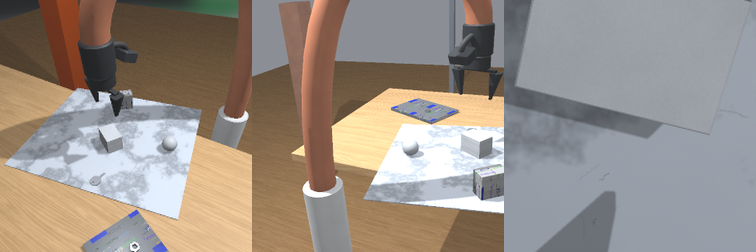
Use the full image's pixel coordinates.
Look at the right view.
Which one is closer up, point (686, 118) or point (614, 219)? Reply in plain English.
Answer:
point (686, 118)
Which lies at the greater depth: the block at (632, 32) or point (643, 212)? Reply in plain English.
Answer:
Point (643, 212), I'd say.
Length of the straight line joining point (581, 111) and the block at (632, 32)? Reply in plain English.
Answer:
0.070 m or so.
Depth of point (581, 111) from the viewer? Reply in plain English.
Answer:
Approximately 0.267 m.
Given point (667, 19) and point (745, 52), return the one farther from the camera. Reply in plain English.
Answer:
It would be point (745, 52).
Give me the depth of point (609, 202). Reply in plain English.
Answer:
0.282 m or so.
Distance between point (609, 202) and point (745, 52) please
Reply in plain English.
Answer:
I get 0.086 m.
